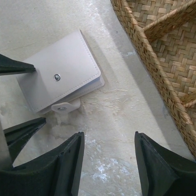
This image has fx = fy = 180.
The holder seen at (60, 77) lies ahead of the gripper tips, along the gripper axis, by 9.9 centimeters.
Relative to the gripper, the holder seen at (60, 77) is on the left.
